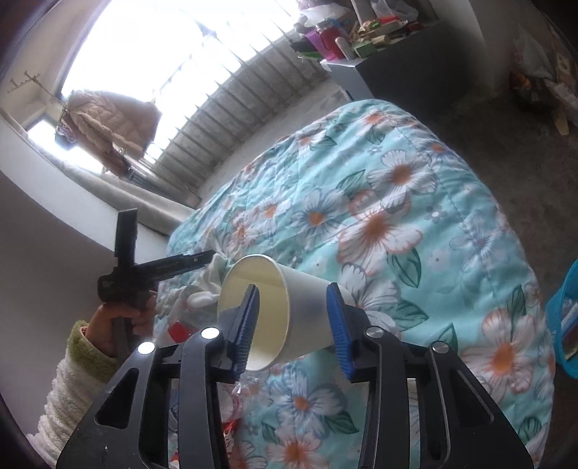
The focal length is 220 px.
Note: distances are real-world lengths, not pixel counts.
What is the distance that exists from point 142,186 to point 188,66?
113.5 centimetres

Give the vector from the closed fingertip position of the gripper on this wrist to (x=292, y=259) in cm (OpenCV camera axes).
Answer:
(-0.4, -1.5, 7.0)

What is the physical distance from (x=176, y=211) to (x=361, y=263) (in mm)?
1553

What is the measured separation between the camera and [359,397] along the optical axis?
11.2 cm

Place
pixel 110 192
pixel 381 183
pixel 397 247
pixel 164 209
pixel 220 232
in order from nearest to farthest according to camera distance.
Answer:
1. pixel 397 247
2. pixel 381 183
3. pixel 220 232
4. pixel 110 192
5. pixel 164 209

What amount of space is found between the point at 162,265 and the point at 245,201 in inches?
5.41

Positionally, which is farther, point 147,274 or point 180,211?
point 180,211

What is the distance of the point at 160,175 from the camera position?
1.908m

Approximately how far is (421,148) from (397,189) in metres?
0.050

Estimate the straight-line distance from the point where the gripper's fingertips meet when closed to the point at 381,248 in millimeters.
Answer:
71

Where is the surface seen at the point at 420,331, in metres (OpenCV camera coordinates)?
(0.077, 0.058, 0.112)

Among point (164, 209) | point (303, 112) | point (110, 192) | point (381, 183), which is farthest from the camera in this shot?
point (303, 112)

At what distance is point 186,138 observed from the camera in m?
1.884

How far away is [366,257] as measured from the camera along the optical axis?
0.158 metres

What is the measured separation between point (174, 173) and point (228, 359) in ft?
8.421

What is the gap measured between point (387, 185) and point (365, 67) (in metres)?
0.697

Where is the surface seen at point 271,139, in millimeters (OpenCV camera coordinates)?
(-193, -779, 1663)

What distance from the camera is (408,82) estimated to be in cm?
62.0

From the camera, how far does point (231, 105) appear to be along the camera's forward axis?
1.746 m

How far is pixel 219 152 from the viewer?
2085 millimetres

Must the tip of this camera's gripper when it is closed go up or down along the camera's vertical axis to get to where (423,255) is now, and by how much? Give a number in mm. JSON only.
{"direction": "up", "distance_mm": 24}

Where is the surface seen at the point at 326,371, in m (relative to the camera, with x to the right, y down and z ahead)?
(0.023, 0.099, 0.140)

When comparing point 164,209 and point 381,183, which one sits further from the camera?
point 164,209

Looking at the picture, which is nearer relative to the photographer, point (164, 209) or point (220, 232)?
point (220, 232)

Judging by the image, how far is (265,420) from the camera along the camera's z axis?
0.144 meters

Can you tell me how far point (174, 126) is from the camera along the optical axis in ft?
5.735

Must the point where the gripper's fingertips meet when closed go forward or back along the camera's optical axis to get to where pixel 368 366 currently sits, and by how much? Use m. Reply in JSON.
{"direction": "back", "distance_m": 0.067}
